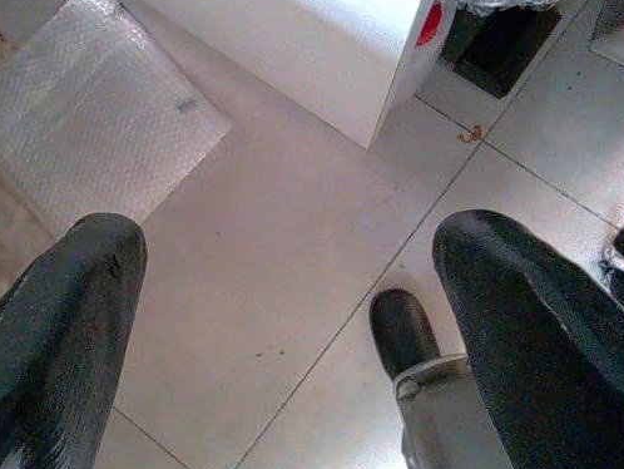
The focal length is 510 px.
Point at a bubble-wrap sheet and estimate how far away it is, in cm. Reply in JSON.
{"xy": [94, 113], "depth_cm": 70.8}
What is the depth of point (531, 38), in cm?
59.0
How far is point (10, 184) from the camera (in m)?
0.73
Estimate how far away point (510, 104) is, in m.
0.61
